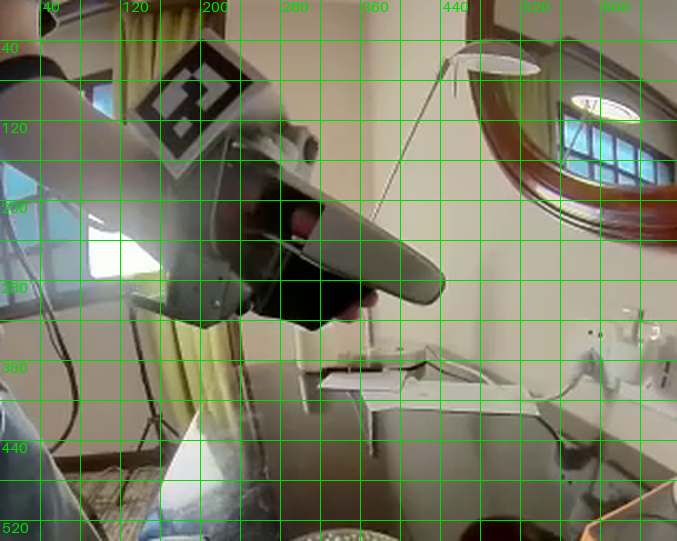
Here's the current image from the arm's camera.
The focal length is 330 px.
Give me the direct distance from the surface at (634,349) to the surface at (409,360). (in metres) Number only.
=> 0.430
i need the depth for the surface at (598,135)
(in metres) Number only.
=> 0.389
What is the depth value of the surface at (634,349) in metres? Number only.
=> 0.262
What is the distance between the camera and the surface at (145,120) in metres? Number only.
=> 0.163
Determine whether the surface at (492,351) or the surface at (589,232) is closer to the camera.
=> surface at (589,232)
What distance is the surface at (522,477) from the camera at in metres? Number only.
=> 0.250
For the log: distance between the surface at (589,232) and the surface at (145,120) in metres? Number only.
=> 0.480
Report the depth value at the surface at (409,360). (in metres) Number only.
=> 0.642
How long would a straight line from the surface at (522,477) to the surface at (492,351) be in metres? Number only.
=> 0.389
